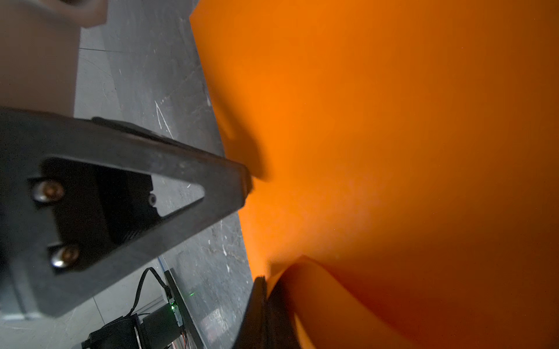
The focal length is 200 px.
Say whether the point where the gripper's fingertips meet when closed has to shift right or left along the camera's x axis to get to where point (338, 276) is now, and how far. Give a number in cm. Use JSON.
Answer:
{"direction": "right", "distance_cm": 2.4}

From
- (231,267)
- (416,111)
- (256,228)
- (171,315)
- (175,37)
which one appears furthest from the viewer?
(171,315)

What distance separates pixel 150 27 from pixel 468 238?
20.1 cm

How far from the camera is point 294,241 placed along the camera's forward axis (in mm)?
76

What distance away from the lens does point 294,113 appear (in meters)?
0.061

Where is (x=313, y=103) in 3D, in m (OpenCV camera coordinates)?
(0.013, -0.019, 0.055)

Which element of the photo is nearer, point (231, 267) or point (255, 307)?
point (255, 307)

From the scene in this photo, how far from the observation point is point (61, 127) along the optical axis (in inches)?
2.42

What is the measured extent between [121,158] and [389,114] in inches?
3.14

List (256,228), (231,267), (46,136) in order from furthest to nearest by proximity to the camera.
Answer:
(231,267) > (256,228) > (46,136)

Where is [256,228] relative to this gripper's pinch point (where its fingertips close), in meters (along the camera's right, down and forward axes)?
(-0.004, -0.026, 0.001)

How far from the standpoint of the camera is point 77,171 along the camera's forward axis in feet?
0.232

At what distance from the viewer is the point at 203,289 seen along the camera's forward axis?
221 mm

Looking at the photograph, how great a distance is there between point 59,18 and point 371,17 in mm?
120

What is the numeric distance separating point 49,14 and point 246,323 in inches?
5.30

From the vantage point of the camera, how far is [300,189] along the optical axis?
0.067 metres

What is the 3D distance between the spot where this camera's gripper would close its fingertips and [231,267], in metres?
0.050

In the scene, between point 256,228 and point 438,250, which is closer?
point 438,250

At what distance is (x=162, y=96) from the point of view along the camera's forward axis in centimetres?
16.5

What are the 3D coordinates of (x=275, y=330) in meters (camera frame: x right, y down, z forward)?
(0.003, 0.046, 0.062)

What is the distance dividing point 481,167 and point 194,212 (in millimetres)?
76

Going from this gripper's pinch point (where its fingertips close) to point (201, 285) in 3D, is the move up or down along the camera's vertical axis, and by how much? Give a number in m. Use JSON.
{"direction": "down", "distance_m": 0.068}

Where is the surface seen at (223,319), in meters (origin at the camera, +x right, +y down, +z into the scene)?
(-0.041, 0.127, 0.183)

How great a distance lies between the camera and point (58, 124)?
0.061 meters

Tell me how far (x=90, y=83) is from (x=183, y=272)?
1.535ft

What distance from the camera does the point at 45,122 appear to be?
6.0 cm

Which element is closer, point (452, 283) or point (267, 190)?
point (452, 283)
